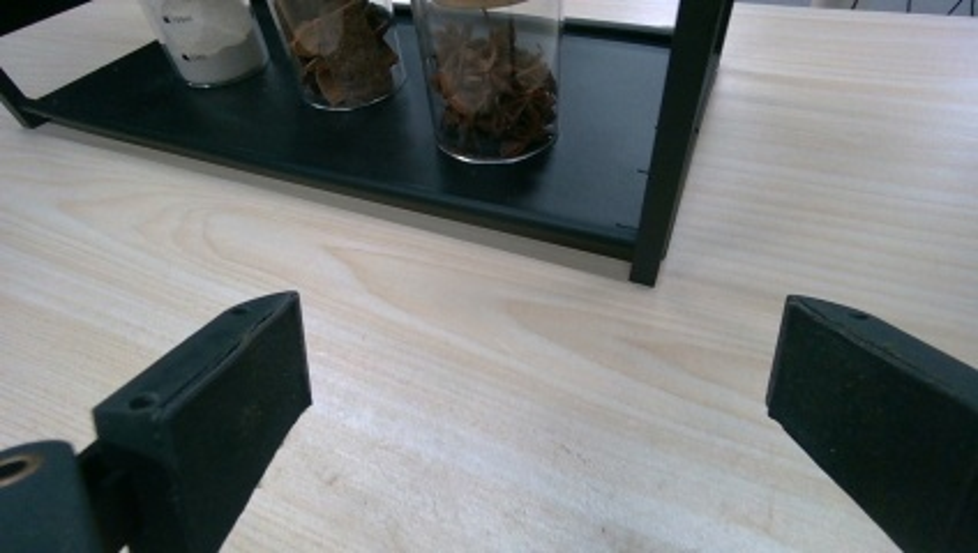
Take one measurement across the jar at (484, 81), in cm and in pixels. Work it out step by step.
True span ≈ 5.8 cm
Edges: (427, 81), (557, 81)
Span in the image = 557 − 427 = 130 px
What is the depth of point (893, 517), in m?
0.07
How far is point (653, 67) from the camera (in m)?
0.29
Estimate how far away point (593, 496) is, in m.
0.14
